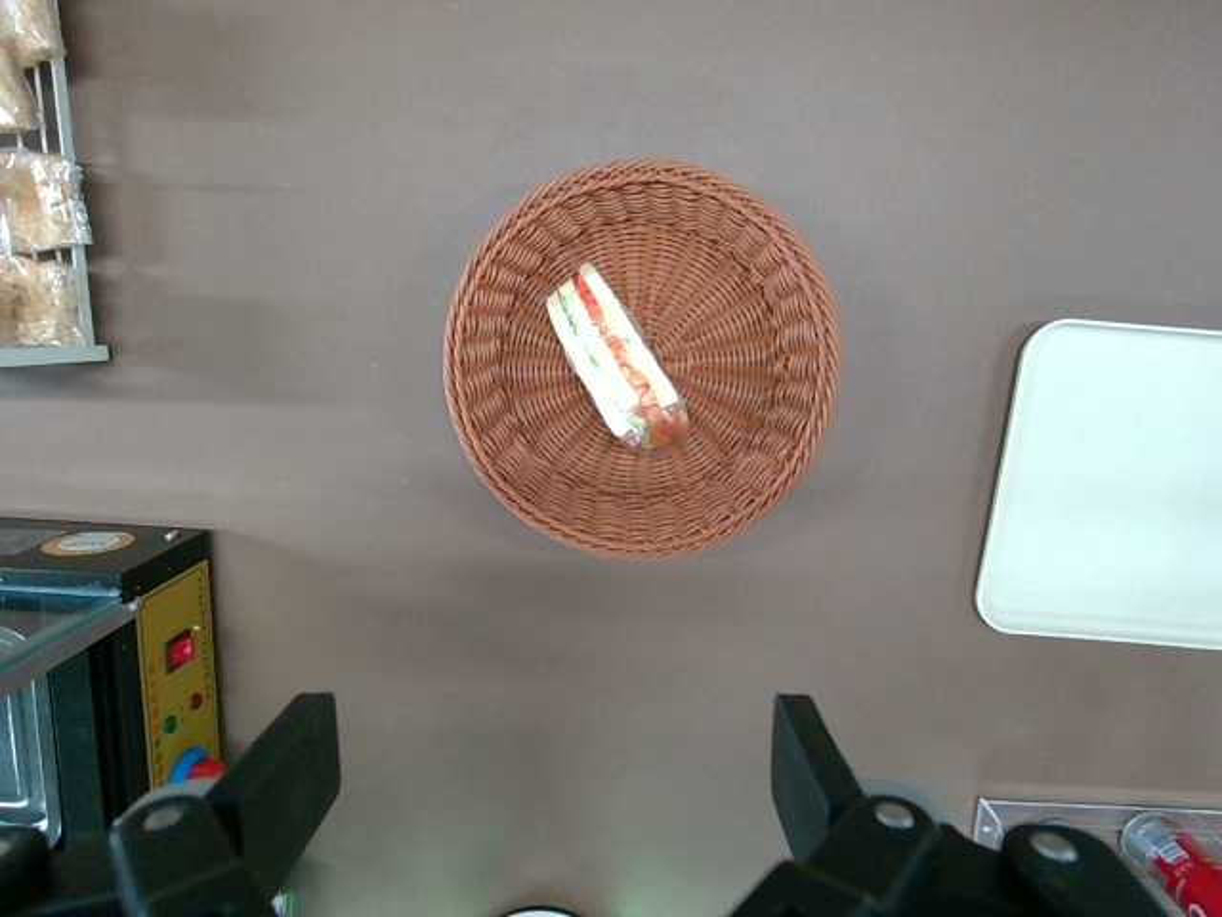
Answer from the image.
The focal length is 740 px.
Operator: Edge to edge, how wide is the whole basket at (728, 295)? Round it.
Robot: 29 cm
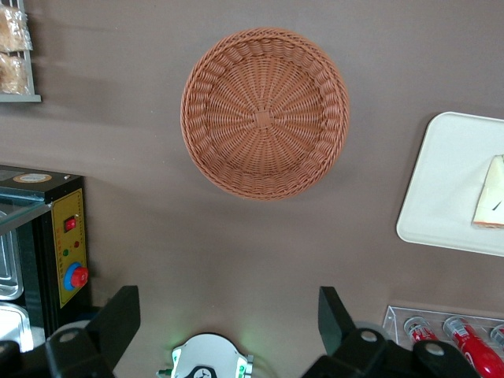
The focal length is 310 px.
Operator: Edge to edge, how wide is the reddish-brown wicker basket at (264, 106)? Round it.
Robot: 29 cm
